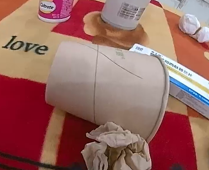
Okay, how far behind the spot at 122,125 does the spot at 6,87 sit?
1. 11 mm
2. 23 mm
2.
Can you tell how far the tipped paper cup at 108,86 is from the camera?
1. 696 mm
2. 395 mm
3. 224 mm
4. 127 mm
4.
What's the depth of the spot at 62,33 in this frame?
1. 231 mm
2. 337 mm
1.
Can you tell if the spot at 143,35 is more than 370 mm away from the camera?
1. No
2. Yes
1.
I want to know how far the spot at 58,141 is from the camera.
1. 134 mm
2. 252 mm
1.
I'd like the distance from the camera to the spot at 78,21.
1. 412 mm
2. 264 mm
2.
